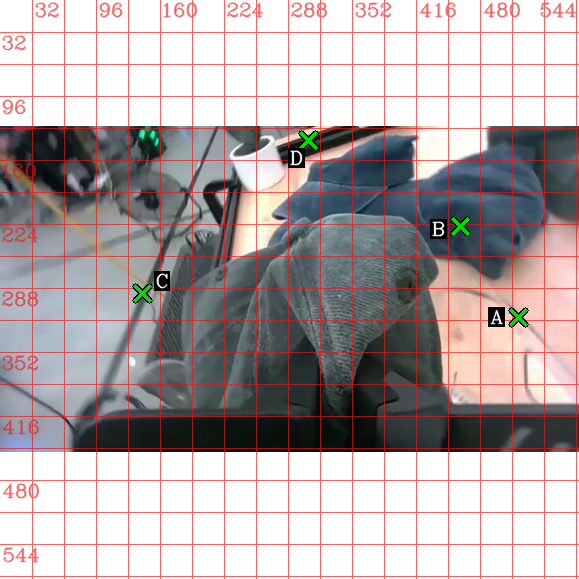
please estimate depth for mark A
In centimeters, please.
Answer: Around 26.3 cm.
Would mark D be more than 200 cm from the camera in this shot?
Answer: No.
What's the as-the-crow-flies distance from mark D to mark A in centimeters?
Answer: Around 59.5 cm.
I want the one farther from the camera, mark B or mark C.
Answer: Mark C.
